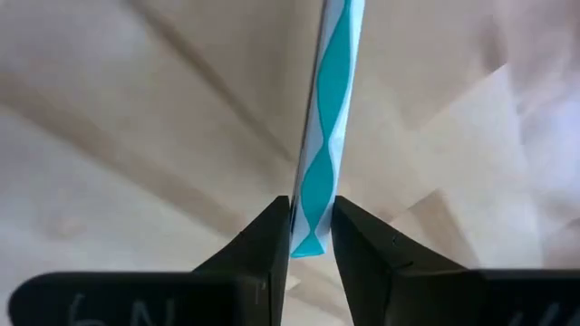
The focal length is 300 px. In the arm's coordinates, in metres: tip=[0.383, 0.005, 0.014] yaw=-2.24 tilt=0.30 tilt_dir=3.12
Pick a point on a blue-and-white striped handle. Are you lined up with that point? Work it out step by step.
Blue-and-white striped handle: at (317, 179)
Spot straight below the gripper: (316, 210)
Error right in the image ≈ -0.002 m
Error up in the image ≈ 0.019 m
Image right, in the arm's axes = (cos(yaw), sin(yaw)) = (cos(-2.24), sin(-2.24)) = (-0.620, -0.784)
Image up, in the arm's axes = (-sin(yaw), cos(yaw)) = (0.784, -0.620)
Move = error right × image right + error up × image up = -0.002 × (-0.620, -0.784) + 0.019 × (0.784, -0.620) = (0.016, -0.010) m
Target = tip + move = (0.383, 0.005) + (0.016, -0.010) = (0.399, -0.005) m
Length of the move = √(0.016² + (-0.010)²) = 0.019 m
Lined up (within 0.02 m)? 0.019 < 0.02, so yes
